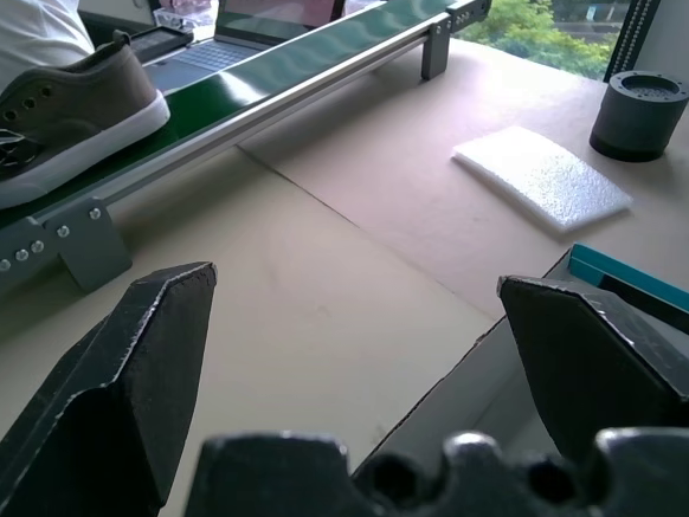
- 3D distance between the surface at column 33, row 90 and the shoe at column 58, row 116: 0.8 inches
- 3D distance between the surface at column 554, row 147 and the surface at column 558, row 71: 8.2 inches
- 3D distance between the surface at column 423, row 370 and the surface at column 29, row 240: 10.1 inches
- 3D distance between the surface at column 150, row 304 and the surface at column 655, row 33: 38.4 inches
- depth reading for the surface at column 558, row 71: 23.3 inches
